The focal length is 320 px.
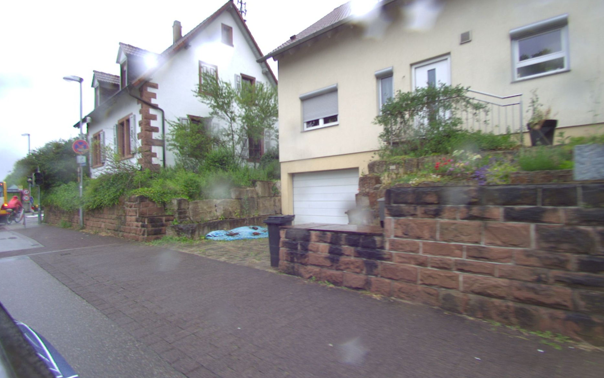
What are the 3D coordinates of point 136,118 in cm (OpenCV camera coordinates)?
(-774, -321, 1502)

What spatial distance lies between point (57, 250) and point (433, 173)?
9.57 m

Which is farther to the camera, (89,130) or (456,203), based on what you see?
(89,130)

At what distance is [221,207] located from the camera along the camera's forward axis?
10.9 metres

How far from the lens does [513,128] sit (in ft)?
21.2

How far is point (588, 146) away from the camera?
5.42 meters

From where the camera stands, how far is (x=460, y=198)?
371 cm

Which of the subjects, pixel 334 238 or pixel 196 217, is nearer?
pixel 196 217

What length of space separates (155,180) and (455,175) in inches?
411

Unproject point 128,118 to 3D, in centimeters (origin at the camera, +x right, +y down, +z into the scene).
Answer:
(-858, -336, 1584)

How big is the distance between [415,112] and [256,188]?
21.8 feet

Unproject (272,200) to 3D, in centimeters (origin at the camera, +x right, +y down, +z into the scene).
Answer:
(-115, 43, 1242)

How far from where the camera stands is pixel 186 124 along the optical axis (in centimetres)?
1501

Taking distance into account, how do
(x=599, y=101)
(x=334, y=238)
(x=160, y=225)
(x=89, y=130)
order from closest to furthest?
(x=599, y=101)
(x=160, y=225)
(x=334, y=238)
(x=89, y=130)

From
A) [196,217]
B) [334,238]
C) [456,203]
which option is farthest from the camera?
[334,238]

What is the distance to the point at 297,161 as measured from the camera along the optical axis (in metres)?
12.0

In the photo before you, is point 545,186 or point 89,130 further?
point 89,130

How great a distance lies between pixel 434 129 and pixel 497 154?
1925 millimetres

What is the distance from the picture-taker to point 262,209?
1200 centimetres

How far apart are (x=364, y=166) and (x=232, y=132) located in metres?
7.24

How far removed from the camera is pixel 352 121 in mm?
10321

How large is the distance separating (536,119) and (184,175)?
10.6m

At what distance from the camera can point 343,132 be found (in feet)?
34.8
